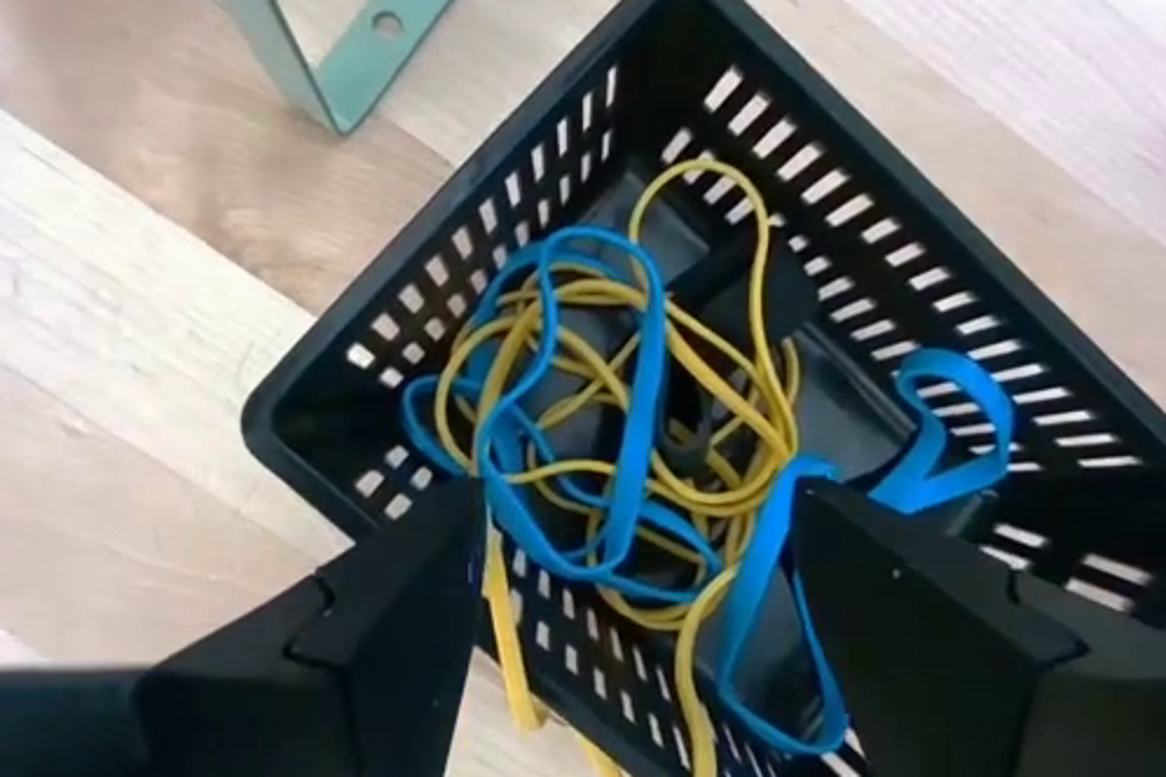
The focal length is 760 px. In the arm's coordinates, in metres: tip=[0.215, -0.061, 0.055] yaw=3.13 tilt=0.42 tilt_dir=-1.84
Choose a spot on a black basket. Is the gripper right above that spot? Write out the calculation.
Black basket: at (394, 349)
Going straight down, the gripper lands at: (600, 481)
Gap right in the image ~ -0.041 m
Gap up in the image ~ 0.027 m
Image right, in the arm's axes = (cos(yaw), sin(yaw)) = (cos(3.13), sin(3.13)) = (-1.000, 0.012)
Image up, in the arm's axes = (-sin(yaw), cos(yaw)) = (-0.012, -1.000)
Move = gap right * image right + gap up * image up = -0.041 * (-1.000, 0.012) + 0.027 * (-0.012, -1.000) = (0.041, -0.027) m
Goal = tip + move = (0.215, -0.061) + (0.041, -0.027) = (0.256, -0.088) m
Length of the move = sqrt(0.041**2 + (-0.027)**2) = 0.049 m
Lined up (within 0.02 m)? 0.049 >= 0.02, so no
